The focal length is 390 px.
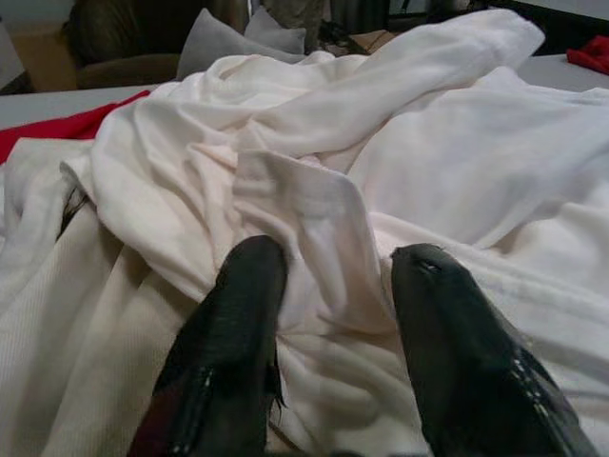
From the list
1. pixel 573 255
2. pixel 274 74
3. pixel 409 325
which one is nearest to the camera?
pixel 409 325

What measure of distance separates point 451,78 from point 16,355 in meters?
0.17

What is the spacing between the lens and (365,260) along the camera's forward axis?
10.3cm

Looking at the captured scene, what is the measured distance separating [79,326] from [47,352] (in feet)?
0.04

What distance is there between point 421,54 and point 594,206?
0.08 meters

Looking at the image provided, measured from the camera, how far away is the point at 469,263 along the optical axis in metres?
0.10

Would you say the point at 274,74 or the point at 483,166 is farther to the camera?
the point at 274,74

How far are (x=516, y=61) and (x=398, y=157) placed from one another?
0.222 feet

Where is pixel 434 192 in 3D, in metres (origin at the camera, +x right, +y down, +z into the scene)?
(0.040, -0.011, 0.121)

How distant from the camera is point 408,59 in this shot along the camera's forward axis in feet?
0.47

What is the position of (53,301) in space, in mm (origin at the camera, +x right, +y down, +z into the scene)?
(-85, 24, 128)

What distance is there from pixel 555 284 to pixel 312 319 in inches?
2.56

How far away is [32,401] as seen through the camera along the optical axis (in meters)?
0.11

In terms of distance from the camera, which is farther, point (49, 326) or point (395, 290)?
point (49, 326)

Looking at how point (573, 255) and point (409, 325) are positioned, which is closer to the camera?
point (409, 325)

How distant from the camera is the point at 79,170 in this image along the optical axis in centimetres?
15.3

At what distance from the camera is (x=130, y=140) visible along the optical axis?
5.68 inches

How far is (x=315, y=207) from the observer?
0.11 meters

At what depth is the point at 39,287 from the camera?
0.13 metres

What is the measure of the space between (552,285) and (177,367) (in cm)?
9.4

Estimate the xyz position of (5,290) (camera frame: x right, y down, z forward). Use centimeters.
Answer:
(-10.6, 2.1, 13.4)

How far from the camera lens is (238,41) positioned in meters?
0.99

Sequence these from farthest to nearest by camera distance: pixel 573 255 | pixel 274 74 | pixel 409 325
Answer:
pixel 274 74
pixel 573 255
pixel 409 325
